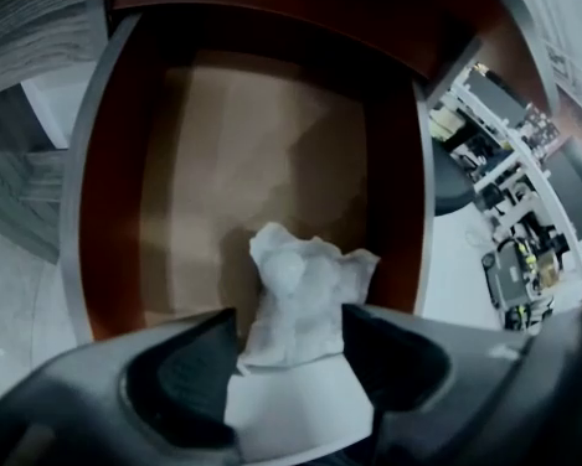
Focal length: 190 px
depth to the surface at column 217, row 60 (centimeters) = 10
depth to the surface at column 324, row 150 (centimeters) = 14
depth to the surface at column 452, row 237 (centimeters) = 85
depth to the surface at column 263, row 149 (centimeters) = 13
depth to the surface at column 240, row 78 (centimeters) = 11
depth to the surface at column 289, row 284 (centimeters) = 12
